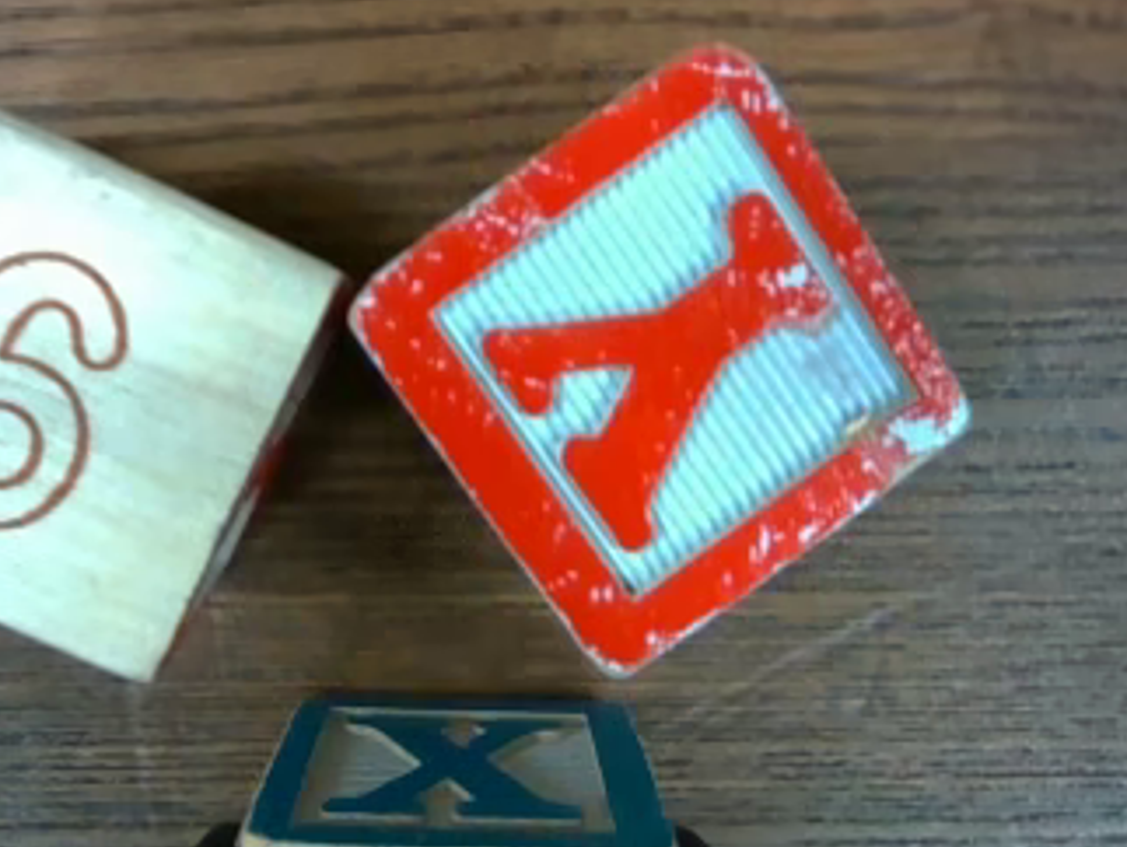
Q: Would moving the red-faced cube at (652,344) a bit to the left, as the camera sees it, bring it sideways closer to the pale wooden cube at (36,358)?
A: yes
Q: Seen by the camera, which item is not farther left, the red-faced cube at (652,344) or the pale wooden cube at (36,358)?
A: the red-faced cube
